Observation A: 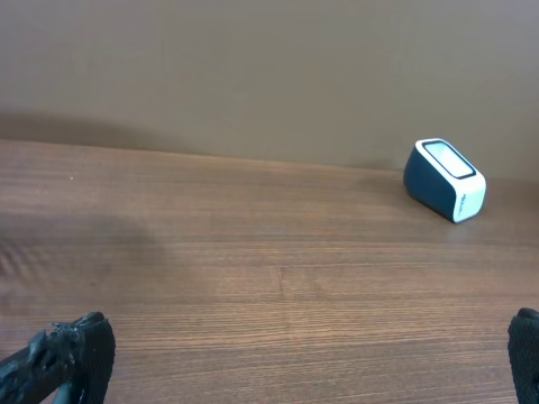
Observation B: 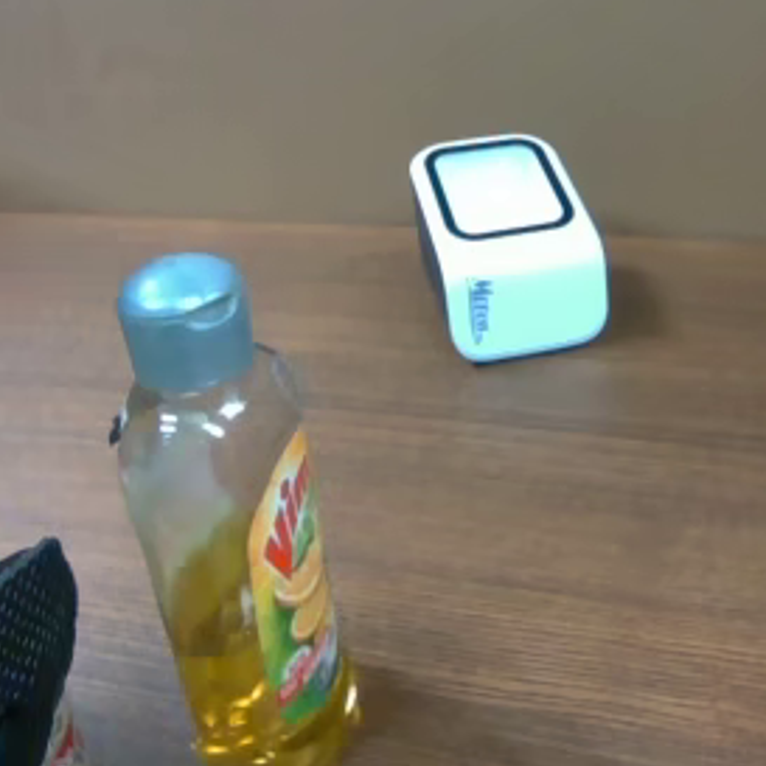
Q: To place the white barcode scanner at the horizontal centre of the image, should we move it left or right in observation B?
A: left
